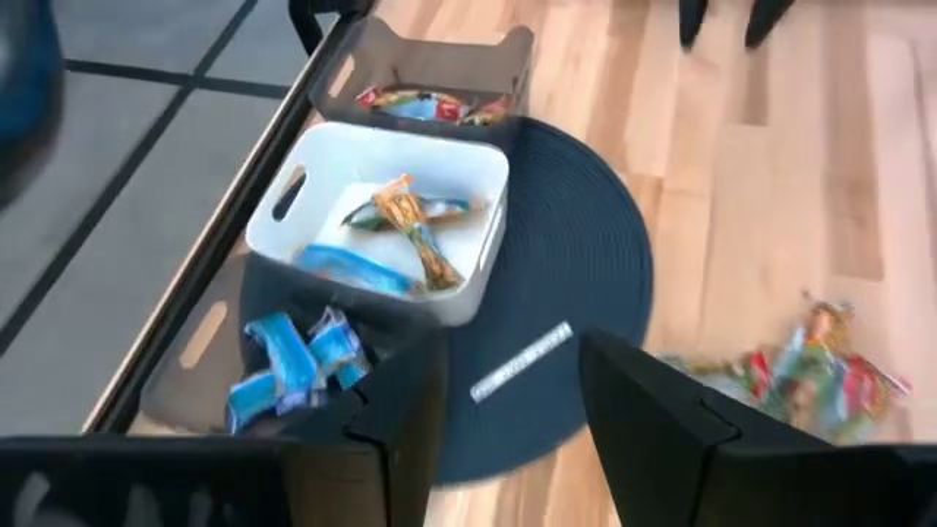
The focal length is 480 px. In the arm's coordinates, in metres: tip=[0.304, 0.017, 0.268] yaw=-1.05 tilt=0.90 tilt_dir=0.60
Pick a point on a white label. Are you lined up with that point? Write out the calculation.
White label: pixel (548, 343)
Where the gripper would land if lowered vertically: (529, 490)
Offset right in the image ≈ 0.022 m
Offset up in the image ≈ 0.109 m
Image right, in the arm's axes = (cos(yaw), sin(yaw)) = (cos(-1.05), sin(-1.05)) = (0.498, -0.867)
Image up, in the arm's axes = (-sin(yaw), cos(yaw)) = (0.867, 0.498)
Move = offset right × image right + offset up × image up = 0.022 × (0.498, -0.867) + 0.109 × (0.867, 0.498) = (0.105, 0.035) m
New position = tip + move = (0.304, 0.017) + (0.105, 0.035) = (0.409, 0.052) m
Length of the move = √(0.105² + 0.035²) = 0.111 m
Lined up (within 0.02 m)? 0.111 ≥ 0.02, so no
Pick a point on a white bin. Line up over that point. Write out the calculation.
White bin: pixel (353, 155)
Where the gripper would land if lowered vertically: (529, 490)
Offset right in the image ≈ -0.149 m
Offset up in the image ≈ 0.291 m
Image right, in the arm's axes = (cos(yaw), sin(yaw)) = (cos(-1.05), sin(-1.05)) = (0.498, -0.867)
Image up, in the arm's axes = (-sin(yaw), cos(yaw)) = (0.867, 0.498)
Move = offset right × image right + offset up × image up = -0.149 × (0.498, -0.867) + 0.291 × (0.867, 0.498) = (0.178, 0.274) m
New position = tip + move = (0.304, 0.017) + (0.178, 0.274) = (0.482, 0.291) m
Length of the move = √(0.178² + 0.274²) = 0.327 m
Lined up before the move (within 0.02 m)? 0.327 ≥ 0.02, so no
